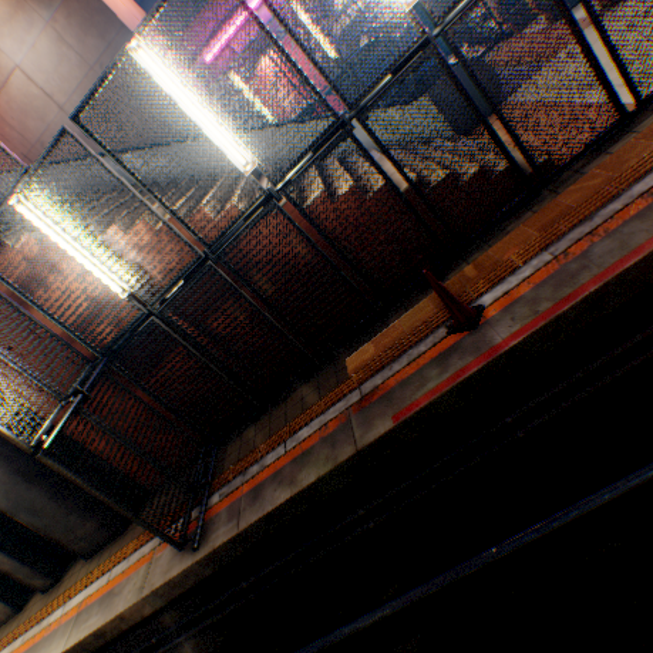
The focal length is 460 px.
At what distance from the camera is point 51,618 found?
782 cm

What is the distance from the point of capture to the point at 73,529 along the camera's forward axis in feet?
26.7

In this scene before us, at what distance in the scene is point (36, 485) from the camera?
7590 mm

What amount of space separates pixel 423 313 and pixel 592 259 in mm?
2070

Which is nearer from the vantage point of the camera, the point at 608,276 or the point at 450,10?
the point at 608,276

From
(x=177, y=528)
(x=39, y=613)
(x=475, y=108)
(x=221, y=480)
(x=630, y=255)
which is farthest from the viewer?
(x=39, y=613)

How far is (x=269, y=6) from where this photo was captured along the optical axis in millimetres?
5157

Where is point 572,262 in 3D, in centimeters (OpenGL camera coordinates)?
(257, 67, -513)

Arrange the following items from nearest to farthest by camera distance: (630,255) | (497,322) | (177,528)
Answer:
(630,255)
(497,322)
(177,528)

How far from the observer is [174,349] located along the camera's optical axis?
22.8 feet

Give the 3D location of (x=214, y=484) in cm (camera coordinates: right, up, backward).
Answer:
(-182, -253, -710)

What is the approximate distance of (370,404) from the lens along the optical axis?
228 inches

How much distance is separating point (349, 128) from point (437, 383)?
3.29 m

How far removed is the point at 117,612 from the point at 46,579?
3.54 meters

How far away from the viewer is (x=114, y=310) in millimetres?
6592

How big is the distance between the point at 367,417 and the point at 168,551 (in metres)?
3.84

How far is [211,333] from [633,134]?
6097mm

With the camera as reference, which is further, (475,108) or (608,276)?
(475,108)

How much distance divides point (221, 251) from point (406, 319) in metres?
2.79

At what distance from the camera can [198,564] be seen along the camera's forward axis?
6050mm

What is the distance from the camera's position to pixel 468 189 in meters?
6.56

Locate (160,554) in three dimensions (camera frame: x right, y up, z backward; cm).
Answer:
(-260, -354, -679)

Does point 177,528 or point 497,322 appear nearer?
point 497,322
